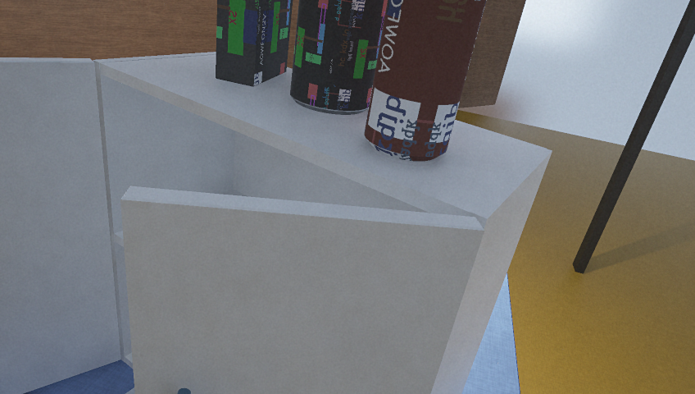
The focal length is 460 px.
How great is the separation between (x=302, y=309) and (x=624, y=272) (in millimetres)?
2525

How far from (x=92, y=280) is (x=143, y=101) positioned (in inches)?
8.40

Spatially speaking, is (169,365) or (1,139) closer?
(169,365)

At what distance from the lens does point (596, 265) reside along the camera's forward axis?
2.342m

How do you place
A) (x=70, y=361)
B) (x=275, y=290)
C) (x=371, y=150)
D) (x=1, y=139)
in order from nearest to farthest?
1. (x=275, y=290)
2. (x=371, y=150)
3. (x=1, y=139)
4. (x=70, y=361)

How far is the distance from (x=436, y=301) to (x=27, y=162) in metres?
0.399

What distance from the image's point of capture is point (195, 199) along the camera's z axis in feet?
0.760

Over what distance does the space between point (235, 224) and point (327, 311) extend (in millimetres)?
76

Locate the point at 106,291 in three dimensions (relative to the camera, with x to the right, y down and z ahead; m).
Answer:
(-0.282, 0.111, 0.543)

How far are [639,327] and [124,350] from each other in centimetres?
204.6

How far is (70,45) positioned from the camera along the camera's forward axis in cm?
242.6

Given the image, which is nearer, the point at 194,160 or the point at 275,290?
the point at 275,290

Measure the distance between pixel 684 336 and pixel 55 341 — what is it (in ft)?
7.449

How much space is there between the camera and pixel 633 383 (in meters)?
1.634

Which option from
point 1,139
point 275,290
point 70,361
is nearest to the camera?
point 275,290

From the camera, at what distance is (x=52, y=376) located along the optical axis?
549mm

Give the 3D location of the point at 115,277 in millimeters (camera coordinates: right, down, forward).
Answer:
(-272, 95, 542)

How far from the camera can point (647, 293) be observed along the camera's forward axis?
2181 mm

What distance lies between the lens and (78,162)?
0.461m

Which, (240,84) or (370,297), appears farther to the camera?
(240,84)

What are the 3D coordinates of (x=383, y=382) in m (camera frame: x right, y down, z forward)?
(0.023, 0.120, 0.298)

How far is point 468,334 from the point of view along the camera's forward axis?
38.2 cm

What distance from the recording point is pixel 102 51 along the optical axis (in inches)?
99.67
